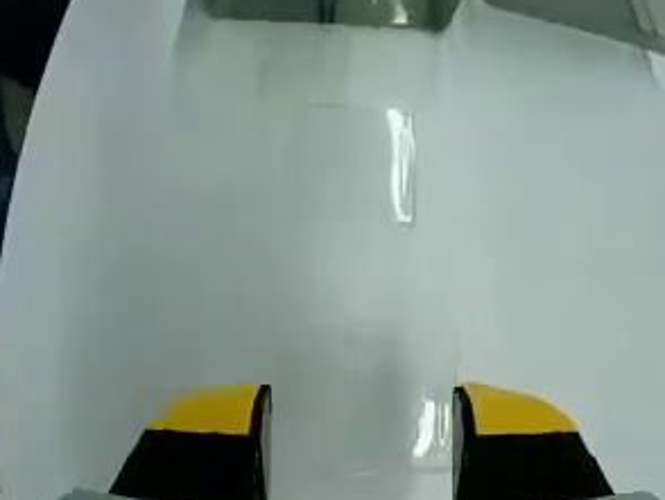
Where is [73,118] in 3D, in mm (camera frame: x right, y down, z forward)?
(-115, -54, 183)

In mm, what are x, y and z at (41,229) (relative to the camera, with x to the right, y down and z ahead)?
(-122, -4, 174)

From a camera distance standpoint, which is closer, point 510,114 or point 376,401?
point 376,401

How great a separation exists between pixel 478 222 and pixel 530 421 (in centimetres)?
10.5

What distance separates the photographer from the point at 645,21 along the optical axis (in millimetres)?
186

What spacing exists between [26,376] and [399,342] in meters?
0.150

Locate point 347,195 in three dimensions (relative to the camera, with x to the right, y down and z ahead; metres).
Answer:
(0.006, -0.021, 0.181)

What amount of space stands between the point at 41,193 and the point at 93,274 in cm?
4.5

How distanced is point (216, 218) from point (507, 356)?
12.3cm

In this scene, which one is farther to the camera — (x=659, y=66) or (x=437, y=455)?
(x=659, y=66)

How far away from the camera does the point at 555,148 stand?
0.189 meters

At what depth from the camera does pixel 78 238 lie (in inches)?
6.85

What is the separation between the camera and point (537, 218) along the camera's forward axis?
0.599ft

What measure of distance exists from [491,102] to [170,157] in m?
0.137

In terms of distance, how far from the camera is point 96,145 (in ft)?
0.595

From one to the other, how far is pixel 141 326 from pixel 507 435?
0.440 feet

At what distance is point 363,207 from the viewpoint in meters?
0.181

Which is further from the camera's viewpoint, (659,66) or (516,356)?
(659,66)

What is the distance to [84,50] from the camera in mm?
190

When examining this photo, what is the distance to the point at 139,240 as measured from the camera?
0.575ft

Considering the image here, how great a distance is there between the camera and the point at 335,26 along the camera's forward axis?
0.195 metres
